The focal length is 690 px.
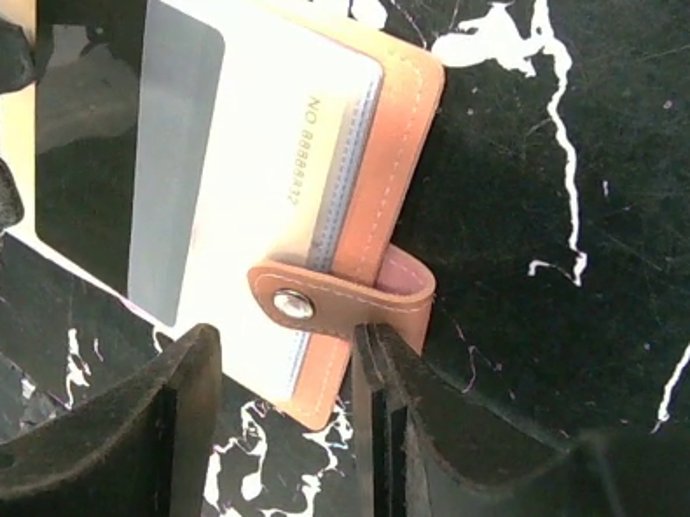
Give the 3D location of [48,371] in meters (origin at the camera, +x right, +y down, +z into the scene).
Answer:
(-0.113, 0.043, 0.256)

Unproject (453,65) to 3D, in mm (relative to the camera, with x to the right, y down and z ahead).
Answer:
(20, -35, 125)

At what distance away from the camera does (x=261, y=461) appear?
0.208 meters

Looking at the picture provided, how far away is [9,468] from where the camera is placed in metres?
0.069

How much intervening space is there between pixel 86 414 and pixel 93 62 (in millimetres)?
99

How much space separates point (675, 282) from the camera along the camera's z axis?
0.398 ft

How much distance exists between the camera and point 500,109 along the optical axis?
0.124 m

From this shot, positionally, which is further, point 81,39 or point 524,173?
point 81,39

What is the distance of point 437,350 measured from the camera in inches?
6.10

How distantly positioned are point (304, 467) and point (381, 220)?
91mm

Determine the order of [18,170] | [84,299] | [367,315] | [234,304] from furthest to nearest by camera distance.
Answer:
[84,299] → [18,170] → [234,304] → [367,315]

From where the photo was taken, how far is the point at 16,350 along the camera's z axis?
26.2 centimetres

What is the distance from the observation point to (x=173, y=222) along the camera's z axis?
0.552 feet

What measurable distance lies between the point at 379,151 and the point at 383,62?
0.017 metres

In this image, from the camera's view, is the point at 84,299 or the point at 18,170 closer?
the point at 18,170

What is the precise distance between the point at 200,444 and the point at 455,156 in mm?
72

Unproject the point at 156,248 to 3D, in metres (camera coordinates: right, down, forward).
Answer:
(-0.049, -0.002, 0.176)

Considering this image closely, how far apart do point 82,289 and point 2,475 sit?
161 mm

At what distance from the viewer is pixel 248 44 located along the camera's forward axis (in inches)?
5.41

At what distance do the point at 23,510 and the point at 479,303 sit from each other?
0.358 feet

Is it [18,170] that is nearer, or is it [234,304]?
[234,304]

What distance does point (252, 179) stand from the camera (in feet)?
0.490

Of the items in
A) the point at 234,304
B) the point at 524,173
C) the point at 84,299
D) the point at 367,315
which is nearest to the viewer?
the point at 524,173
